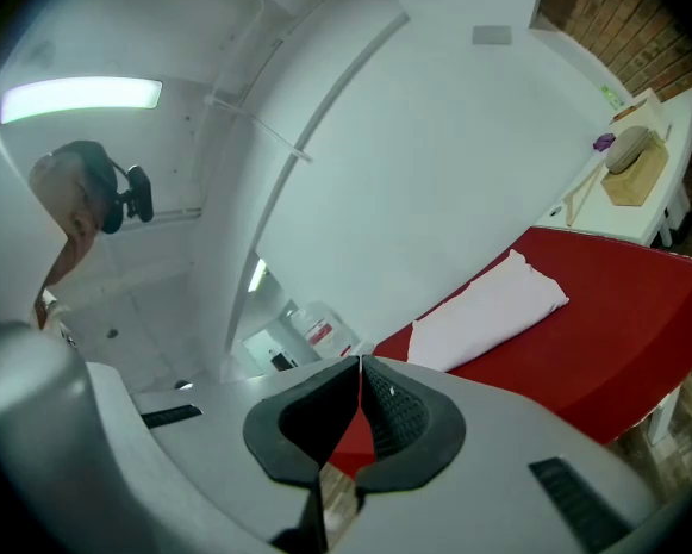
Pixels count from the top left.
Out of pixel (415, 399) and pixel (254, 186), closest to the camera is pixel (415, 399).
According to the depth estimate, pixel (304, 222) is 126cm from the camera.
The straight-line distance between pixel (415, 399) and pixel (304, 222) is 132cm.
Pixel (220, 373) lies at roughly 396cm from the camera.
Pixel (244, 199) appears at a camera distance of 148cm.
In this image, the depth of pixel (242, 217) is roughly 157cm.
